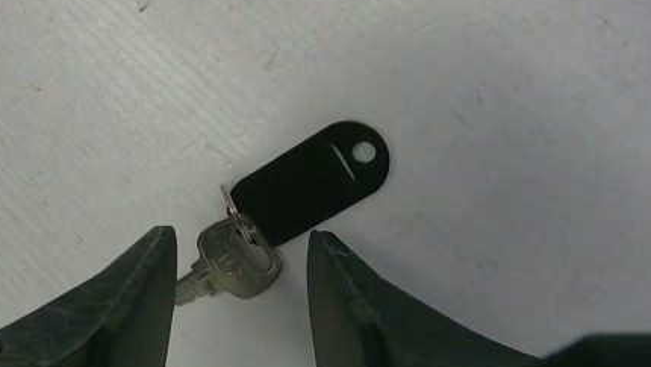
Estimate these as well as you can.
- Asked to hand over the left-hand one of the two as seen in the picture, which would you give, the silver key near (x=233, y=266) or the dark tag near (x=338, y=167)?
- the silver key
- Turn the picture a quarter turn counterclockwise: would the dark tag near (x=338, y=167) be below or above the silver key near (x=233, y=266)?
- above
